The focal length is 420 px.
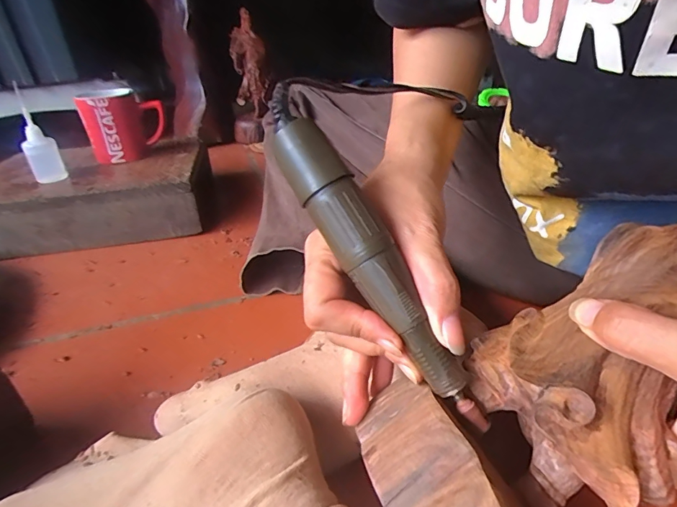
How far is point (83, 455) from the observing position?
25.3 cm

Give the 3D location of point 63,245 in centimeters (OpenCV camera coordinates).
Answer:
(-35.2, -1.0, 53.3)

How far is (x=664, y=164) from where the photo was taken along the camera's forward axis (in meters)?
0.173

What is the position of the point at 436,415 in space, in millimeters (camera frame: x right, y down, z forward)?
(42, 69, 178)

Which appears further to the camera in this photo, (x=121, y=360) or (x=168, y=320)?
(x=168, y=320)

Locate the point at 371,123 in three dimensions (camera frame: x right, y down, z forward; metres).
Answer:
(0.034, -0.136, 0.437)

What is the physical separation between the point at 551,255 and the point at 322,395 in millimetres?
174

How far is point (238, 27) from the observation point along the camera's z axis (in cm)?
83.2

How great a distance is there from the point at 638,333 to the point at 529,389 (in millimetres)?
45

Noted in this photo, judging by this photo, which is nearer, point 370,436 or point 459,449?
point 459,449

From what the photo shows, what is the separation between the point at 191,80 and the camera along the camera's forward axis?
0.854 m

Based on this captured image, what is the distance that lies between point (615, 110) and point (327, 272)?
14.0cm

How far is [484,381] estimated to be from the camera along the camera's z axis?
0.199m

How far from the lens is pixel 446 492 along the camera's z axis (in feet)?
0.518

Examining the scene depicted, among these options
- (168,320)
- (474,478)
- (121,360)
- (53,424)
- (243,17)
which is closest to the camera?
(474,478)

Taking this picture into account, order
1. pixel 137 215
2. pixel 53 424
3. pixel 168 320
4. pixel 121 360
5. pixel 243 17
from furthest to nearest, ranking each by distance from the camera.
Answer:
pixel 243 17 → pixel 137 215 → pixel 168 320 → pixel 121 360 → pixel 53 424

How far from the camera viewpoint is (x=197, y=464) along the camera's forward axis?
19.8cm

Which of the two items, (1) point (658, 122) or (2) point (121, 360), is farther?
(2) point (121, 360)

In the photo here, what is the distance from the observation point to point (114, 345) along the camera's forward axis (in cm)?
37.8

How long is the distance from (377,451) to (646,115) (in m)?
0.176

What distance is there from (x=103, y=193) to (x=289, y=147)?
1.380 ft

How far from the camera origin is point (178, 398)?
260 millimetres

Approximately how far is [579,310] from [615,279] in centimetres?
2.8
